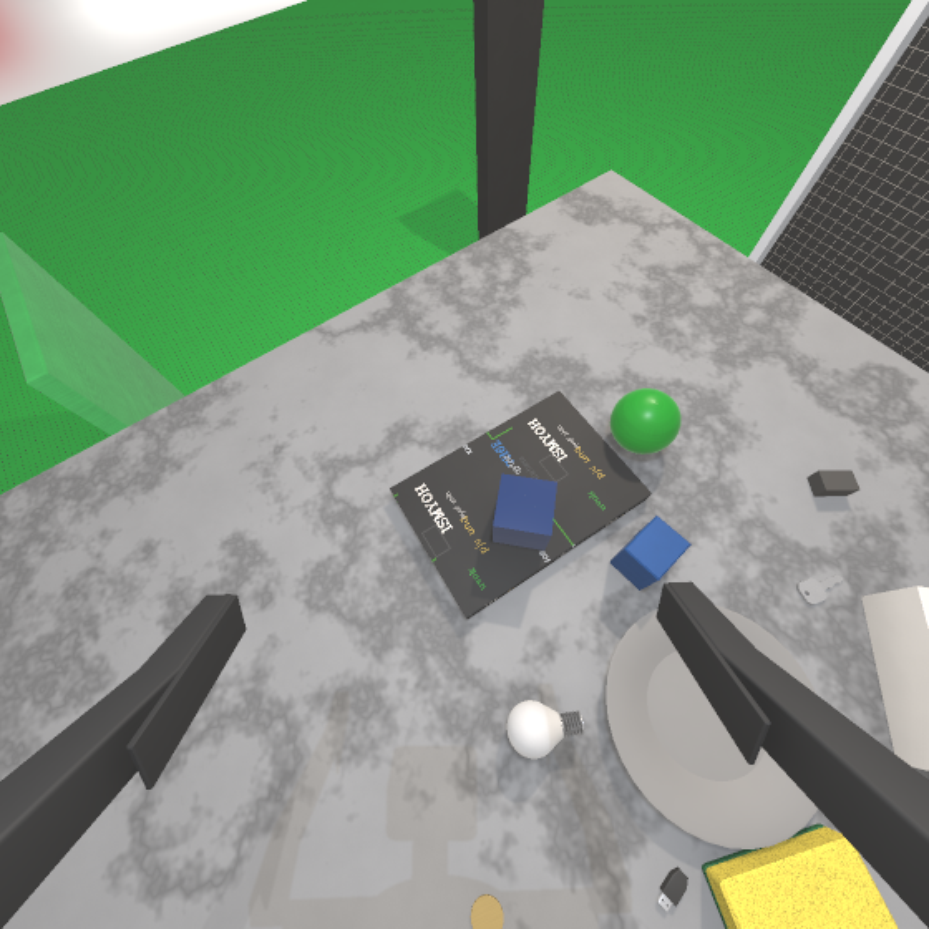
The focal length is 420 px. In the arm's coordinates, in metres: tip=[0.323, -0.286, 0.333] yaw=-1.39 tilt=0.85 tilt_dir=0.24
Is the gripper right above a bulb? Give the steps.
Bulb: pixel (539, 729)
Going straight down, the gripper lands at: (477, 649)
Offset right in the picture ≈ 0.044 m
Offset up in the picture ≈ -0.058 m
Picture right, in the arm's axes = (cos(yaw), sin(yaw)) = (cos(-1.39), sin(-1.39)) = (0.180, -0.984)
Picture up, in the arm's axes = (-sin(yaw), cos(yaw)) = (0.984, 0.180)
Move = offset right * picture right + offset up * picture up = 0.044 * (0.180, -0.984) + (-0.058) * (0.984, 0.180) = (-0.049, -0.054) m
Target = tip + move = (0.323, -0.286) + (-0.049, -0.054) = (0.274, -0.340) m
Length of the move = sqrt((-0.049)^2 + (-0.054)^2) = 0.073 m
Lined up (within 0.02 m)? 0.073 >= 0.02, so no
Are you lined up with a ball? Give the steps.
Ball: pixel (646, 420)
Going straight down, the gripper lands at: (477, 649)
Offset right in the picture ≈ 0.170 m
Offset up in the picture ≈ 0.190 m
Picture right, in the arm's axes = (cos(yaw), sin(yaw)) = (cos(-1.39), sin(-1.39)) = (0.180, -0.984)
Picture up, in the arm's axes = (-sin(yaw), cos(yaw)) = (0.984, 0.180)
Move = offset right * picture right + offset up * picture up = 0.170 * (0.180, -0.984) + 0.190 * (0.984, 0.180) = (0.218, -0.133) m
Target = tip + move = (0.323, -0.286) + (0.218, -0.133) = (0.541, -0.419) m
Length of the move = sqrt(0.218^2 + (-0.133)^2) = 0.255 m
Lined up (within 0.02 m)? 0.255 >= 0.02, so no
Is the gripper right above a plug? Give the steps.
Plug: pixel (672, 888)
Going straight down, the gripper lands at: (477, 649)
Offset right in the picture ≈ 0.130 m
Offset up in the picture ≈ -0.160 m
Picture right, in the arm's axes = (cos(yaw), sin(yaw)) = (cos(-1.39), sin(-1.39)) = (0.180, -0.984)
Picture up, in the arm's axes = (-sin(yaw), cos(yaw)) = (0.984, 0.180)
Move = offset right * picture right + offset up * picture up = 0.130 * (0.180, -0.984) + (-0.160) * (0.984, 0.180) = (-0.134, -0.157) m
Target = tip + move = (0.323, -0.286) + (-0.134, -0.157) = (0.189, -0.443) m
Length of the move = sqrt((-0.134)^2 + (-0.157)^2) = 0.206 m
Lined up (within 0.02 m)? 0.206 >= 0.02, so no
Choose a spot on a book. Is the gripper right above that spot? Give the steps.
Book: pixel (470, 490)
Going straight down, the gripper lands at: (477, 649)
Offset right in the picture ≈ 0.000 m
Offset up in the picture ≈ 0.146 m
Picture right, in the arm's axes = (cos(yaw), sin(yaw)) = (cos(-1.39), sin(-1.39)) = (0.180, -0.984)
Picture up, in the arm's axes = (-sin(yaw), cos(yaw)) = (0.984, 0.180)
Move = offset right * picture right + offset up * picture up = 0.000 * (0.180, -0.984) + 0.146 * (0.984, 0.180) = (0.144, 0.026) m
Target = tip + move = (0.323, -0.286) + (0.144, 0.026) = (0.467, -0.260) m
Length of the move = sqrt(0.144^2 + 0.026^2) = 0.146 m
Lined up (within 0.02 m)? 0.146 >= 0.02, so no
